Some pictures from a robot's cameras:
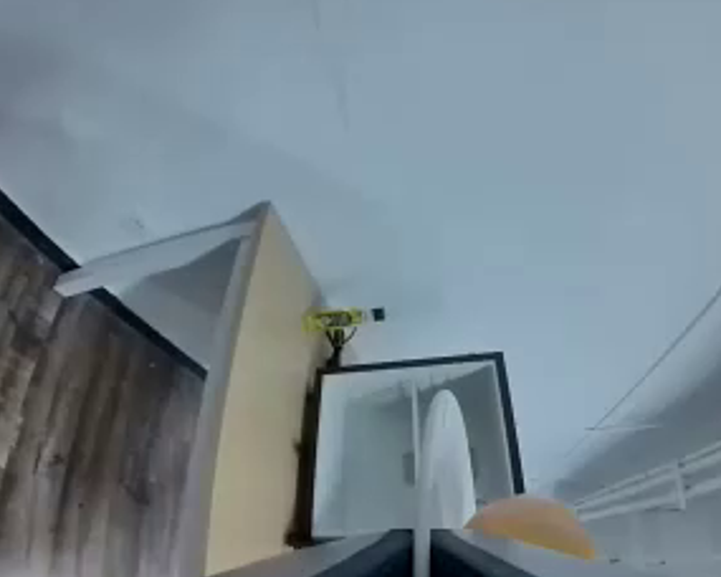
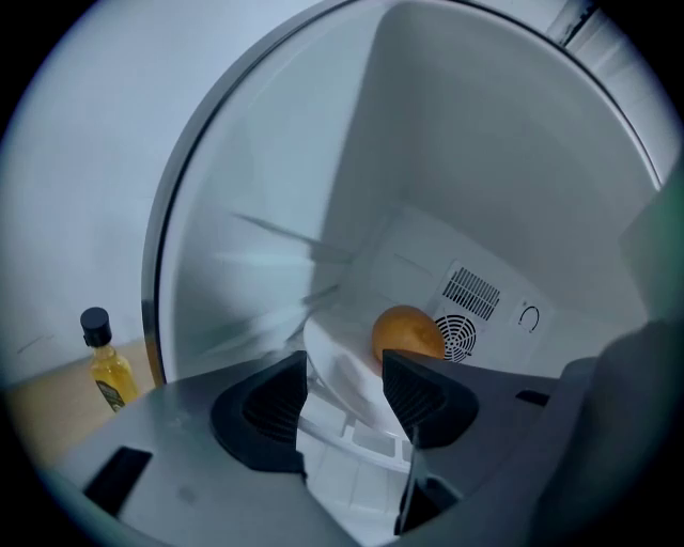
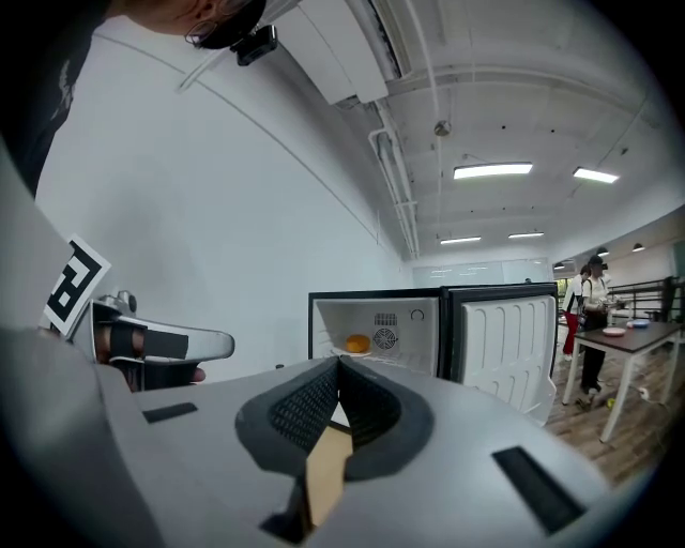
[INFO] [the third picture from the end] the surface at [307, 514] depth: 687 millimetres.
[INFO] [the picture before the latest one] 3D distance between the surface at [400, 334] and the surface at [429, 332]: 23 millimetres.
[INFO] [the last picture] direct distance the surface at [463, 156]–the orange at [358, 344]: 3167 millimetres.
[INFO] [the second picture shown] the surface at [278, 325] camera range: 96 millimetres.
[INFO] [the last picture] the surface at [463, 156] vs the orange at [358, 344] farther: The surface at [463, 156].
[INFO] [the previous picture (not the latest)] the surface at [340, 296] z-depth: 218 millimetres.
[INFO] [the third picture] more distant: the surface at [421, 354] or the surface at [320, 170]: The surface at [320, 170].
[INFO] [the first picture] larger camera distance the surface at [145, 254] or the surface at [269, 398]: The surface at [145, 254].
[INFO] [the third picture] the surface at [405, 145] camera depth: 2017 millimetres.
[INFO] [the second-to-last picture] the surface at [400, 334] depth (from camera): 116 millimetres.
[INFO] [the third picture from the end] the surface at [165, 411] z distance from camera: 1353 millimetres.
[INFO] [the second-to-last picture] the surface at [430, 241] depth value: 197 millimetres.
